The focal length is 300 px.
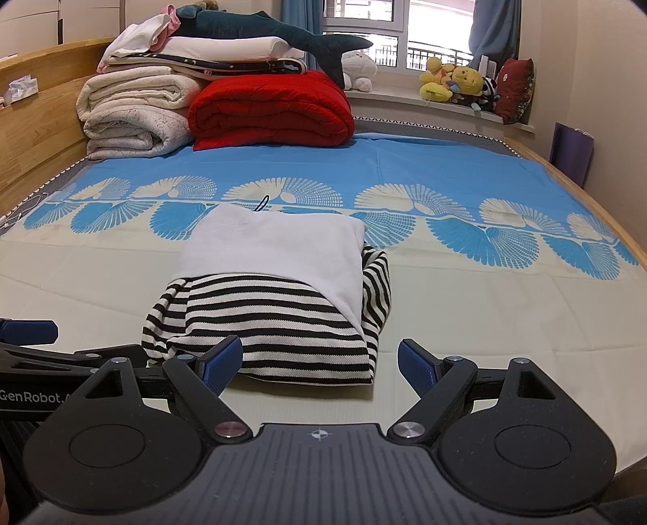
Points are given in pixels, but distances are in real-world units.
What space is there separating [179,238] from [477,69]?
1892mm

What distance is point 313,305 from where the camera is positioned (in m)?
0.300

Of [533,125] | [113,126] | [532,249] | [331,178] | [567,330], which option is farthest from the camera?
[533,125]

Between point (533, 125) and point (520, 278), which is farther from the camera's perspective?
point (533, 125)

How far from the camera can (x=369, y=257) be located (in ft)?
1.294

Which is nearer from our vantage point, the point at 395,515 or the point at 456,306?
the point at 395,515

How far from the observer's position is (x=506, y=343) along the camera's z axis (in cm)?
34.2

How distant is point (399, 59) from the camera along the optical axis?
1.773m

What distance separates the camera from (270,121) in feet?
2.958

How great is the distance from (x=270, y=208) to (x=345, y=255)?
308 millimetres

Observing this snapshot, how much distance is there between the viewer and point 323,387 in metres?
0.299

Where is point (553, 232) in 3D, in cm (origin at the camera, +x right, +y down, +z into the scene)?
(56.7, -9.6, 57.6)

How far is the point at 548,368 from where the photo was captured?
30.2cm

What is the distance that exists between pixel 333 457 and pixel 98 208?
2.841 feet

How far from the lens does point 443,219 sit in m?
0.590

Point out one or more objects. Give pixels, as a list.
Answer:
- wooden bed rail (586, 202)

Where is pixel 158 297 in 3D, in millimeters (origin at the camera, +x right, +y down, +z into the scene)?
(-240, 37, 402)

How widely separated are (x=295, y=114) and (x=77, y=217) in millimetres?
723
